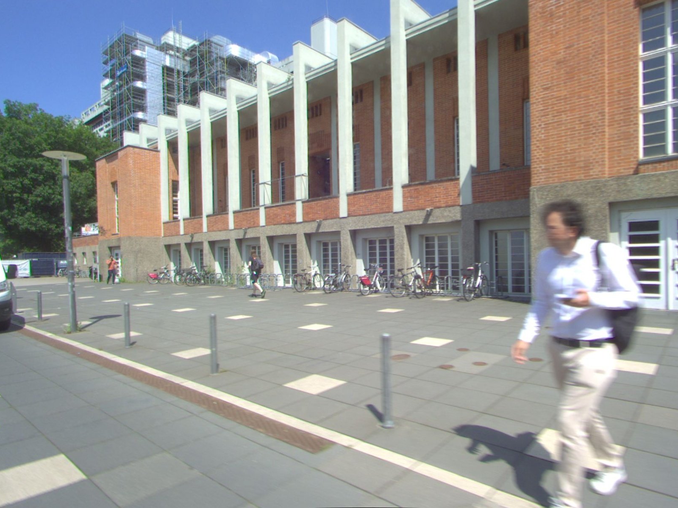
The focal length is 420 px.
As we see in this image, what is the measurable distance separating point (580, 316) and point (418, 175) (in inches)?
672

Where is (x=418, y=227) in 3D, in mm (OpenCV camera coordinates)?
(3196, -1022, 16515)

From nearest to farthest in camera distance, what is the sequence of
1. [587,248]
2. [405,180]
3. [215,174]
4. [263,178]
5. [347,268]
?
[587,248], [405,180], [347,268], [263,178], [215,174]

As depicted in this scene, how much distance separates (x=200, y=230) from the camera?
27.2 m

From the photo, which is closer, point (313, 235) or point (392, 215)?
point (392, 215)

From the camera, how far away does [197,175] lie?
32.4 metres

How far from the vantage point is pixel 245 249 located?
2468 centimetres

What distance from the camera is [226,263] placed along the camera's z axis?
26997mm

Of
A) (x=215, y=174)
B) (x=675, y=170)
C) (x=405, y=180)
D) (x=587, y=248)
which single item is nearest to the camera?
(x=587, y=248)

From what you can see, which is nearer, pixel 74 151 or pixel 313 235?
pixel 74 151

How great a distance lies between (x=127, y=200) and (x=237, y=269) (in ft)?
36.0

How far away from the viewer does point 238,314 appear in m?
11.5

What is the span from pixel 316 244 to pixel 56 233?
1780 inches

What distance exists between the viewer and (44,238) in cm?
5619

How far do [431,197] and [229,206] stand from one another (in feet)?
60.0

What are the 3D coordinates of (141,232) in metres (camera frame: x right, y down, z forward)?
(-13.55, -1.40, 29.64)

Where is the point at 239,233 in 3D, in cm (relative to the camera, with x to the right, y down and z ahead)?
(-562, -109, 2418)

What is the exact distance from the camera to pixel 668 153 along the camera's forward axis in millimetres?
9282

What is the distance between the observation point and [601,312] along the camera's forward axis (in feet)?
7.72

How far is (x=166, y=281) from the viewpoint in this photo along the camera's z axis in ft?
87.5

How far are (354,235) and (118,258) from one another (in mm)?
22175

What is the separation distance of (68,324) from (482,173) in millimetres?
12848

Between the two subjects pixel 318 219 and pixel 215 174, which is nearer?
pixel 318 219
